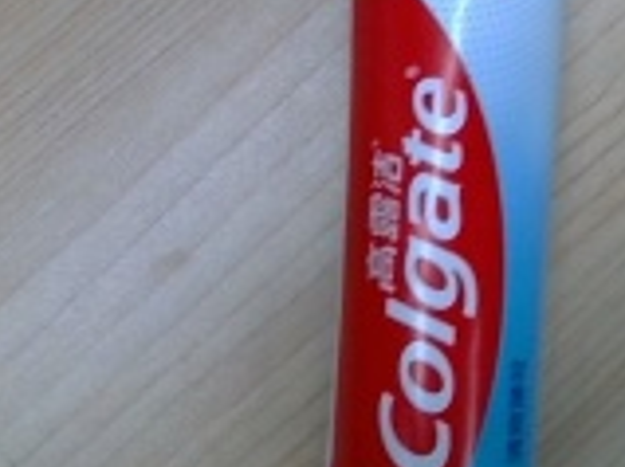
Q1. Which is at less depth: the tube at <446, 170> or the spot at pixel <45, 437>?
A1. tube at <446, 170>

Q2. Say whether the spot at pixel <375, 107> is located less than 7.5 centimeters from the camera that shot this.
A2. no

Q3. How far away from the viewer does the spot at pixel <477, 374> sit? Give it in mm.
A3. 153

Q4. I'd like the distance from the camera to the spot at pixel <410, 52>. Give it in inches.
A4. 6.3

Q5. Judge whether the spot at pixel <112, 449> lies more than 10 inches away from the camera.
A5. no

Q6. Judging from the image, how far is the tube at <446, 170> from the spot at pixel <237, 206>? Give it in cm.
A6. 5.3

